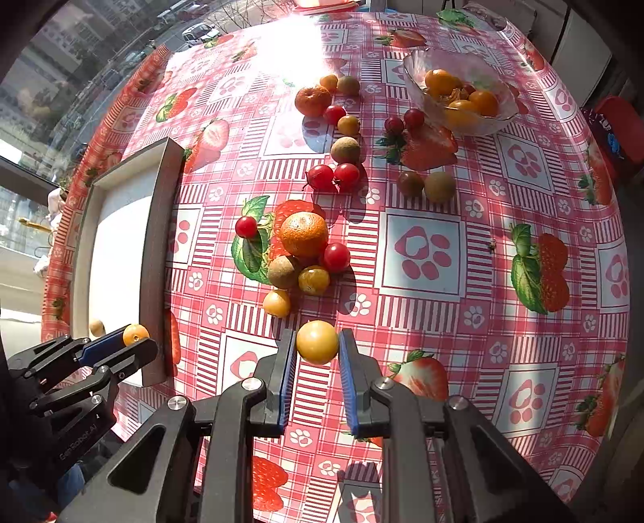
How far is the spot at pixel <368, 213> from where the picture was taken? 7.9 in
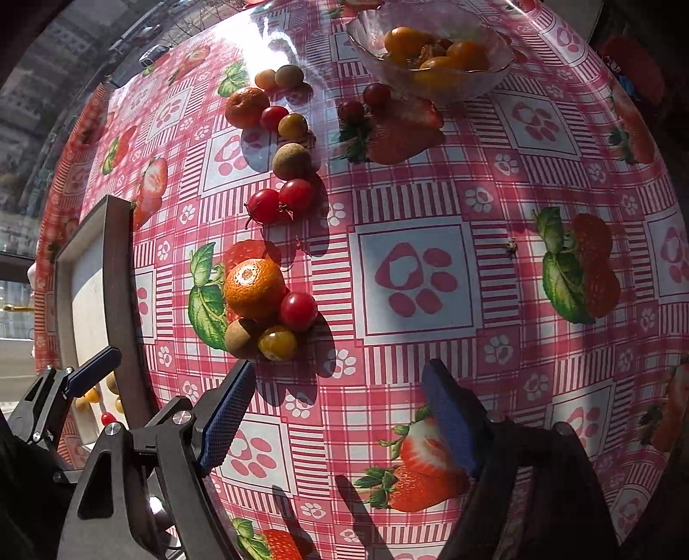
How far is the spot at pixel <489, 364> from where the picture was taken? 5.4 in
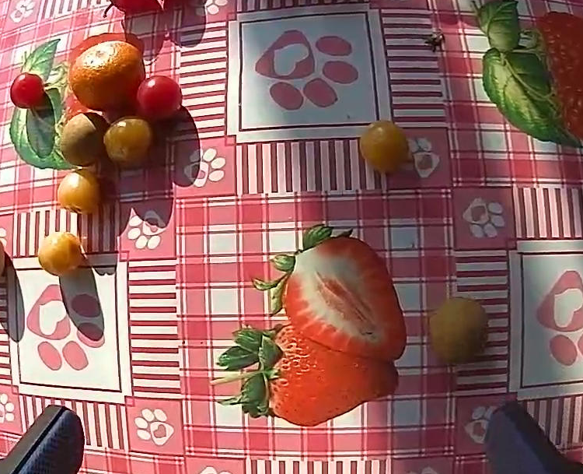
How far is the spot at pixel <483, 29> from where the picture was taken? 8.4 in
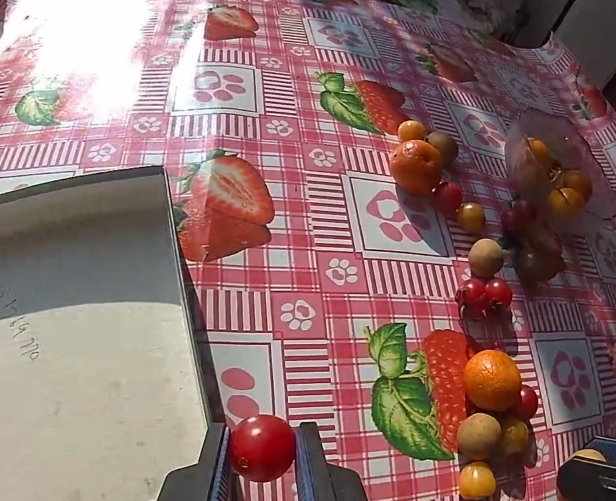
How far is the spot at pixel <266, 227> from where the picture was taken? 9.9 in
